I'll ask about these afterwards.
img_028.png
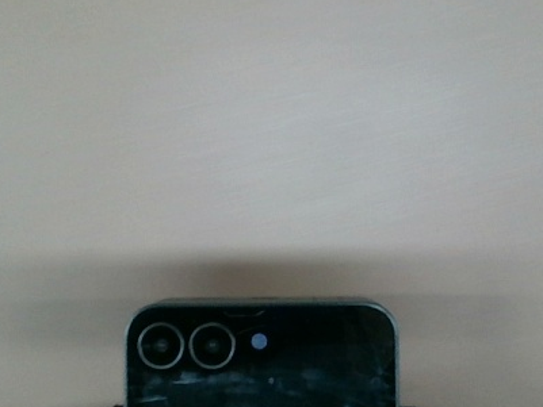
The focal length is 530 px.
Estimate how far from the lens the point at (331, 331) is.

Approximately 14cm.

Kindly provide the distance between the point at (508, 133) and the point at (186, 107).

Approximately 12cm.

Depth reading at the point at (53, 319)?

Approximately 19cm.

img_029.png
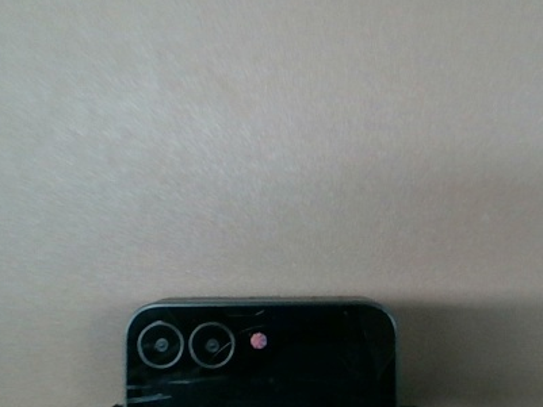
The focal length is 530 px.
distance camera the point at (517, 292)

Approximately 16cm.

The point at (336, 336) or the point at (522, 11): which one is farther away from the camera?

The point at (522, 11).

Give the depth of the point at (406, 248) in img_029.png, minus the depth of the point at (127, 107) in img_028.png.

-3cm.

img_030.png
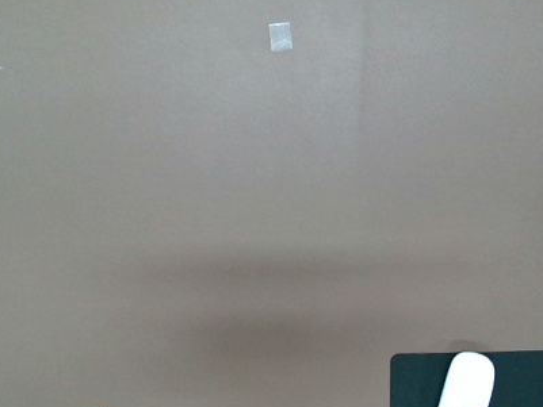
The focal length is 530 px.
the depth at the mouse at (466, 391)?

Approximately 63cm.

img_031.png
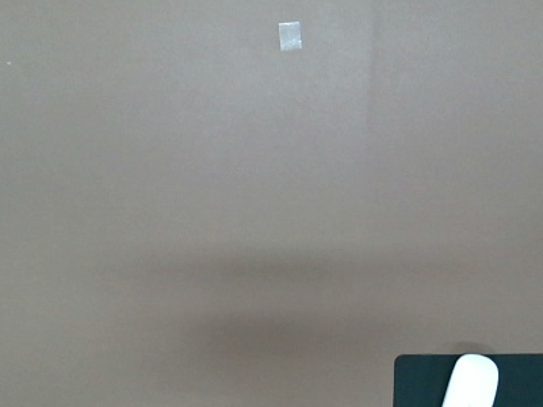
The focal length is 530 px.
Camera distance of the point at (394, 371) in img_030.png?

Approximately 65cm.

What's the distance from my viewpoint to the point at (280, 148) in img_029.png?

Approximately 17cm.

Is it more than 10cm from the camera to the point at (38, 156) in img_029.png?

Yes.

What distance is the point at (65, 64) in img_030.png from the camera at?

Approximately 62cm.

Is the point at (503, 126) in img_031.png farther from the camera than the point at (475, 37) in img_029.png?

Yes.

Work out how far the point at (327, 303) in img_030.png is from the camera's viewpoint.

Approximately 64cm.

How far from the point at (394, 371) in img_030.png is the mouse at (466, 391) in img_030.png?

Approximately 9cm.

